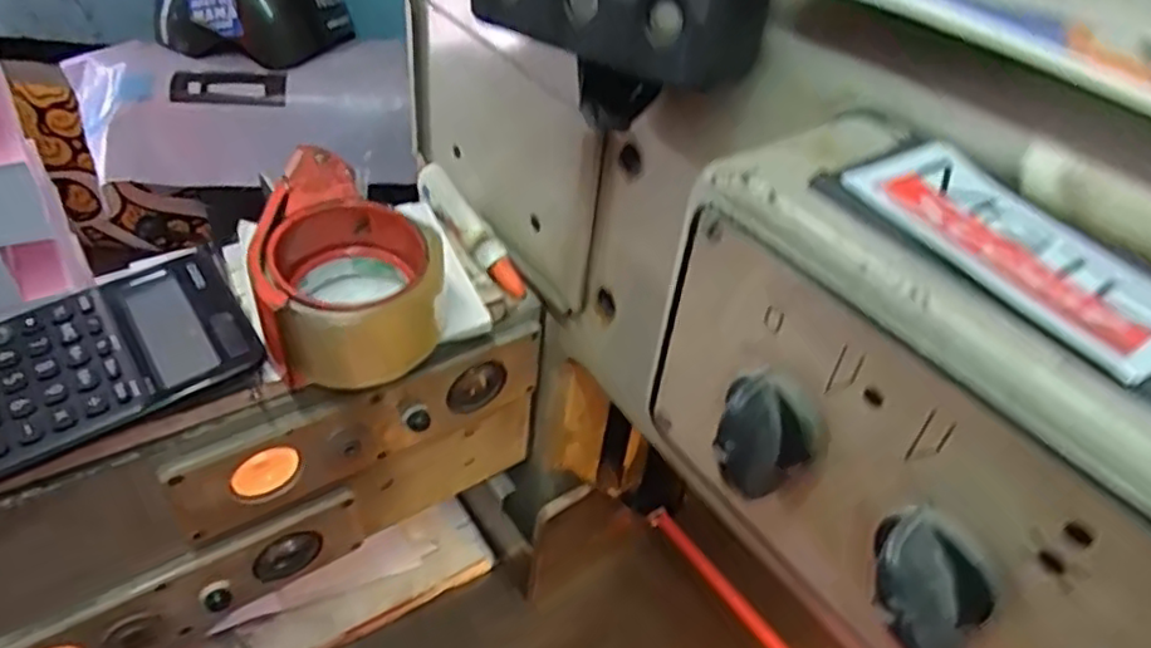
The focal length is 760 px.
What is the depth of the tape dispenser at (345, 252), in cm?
41.8
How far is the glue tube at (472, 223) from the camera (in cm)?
49.5
